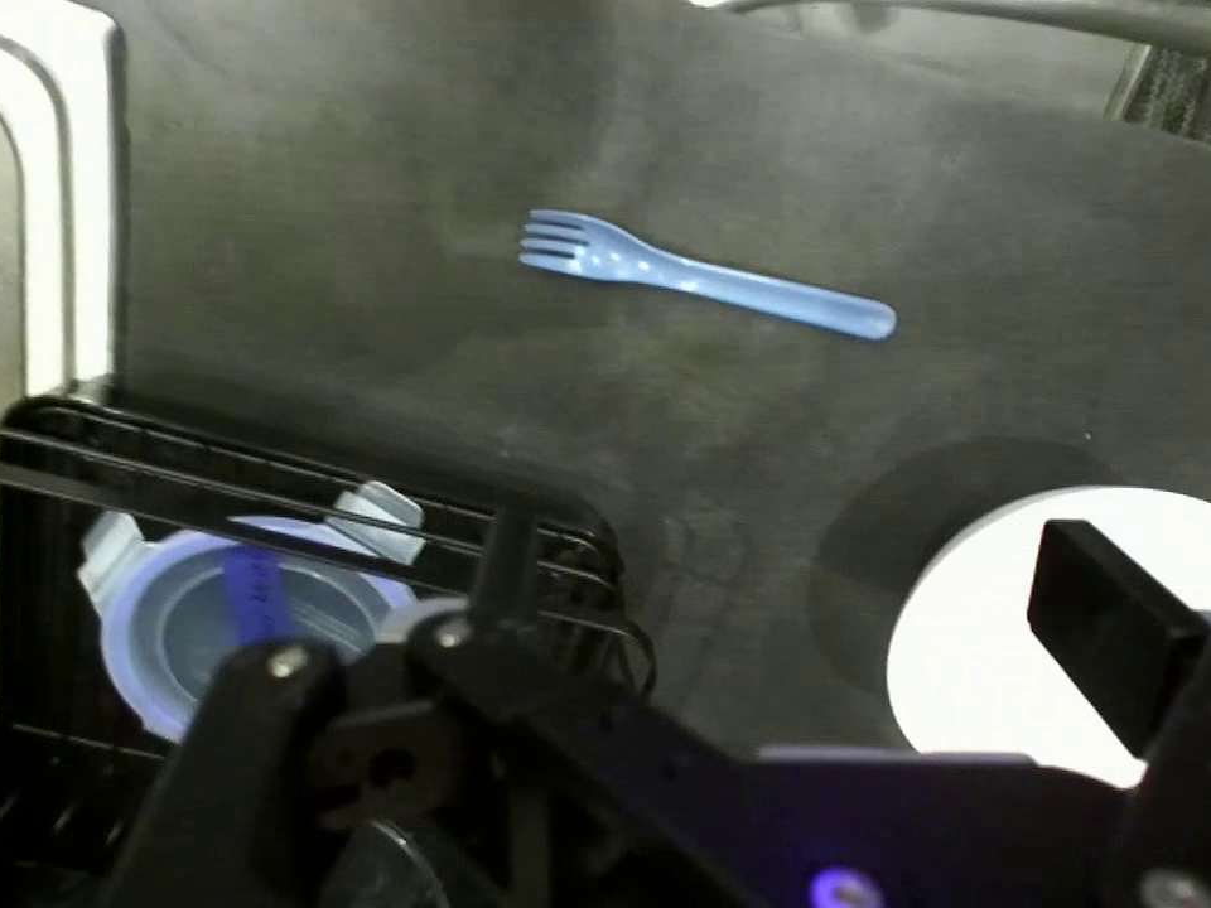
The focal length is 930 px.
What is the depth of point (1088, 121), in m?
0.389
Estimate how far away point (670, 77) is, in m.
0.381
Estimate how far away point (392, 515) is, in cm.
41.3
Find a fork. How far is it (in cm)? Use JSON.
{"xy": [575, 244], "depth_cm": 41.1}
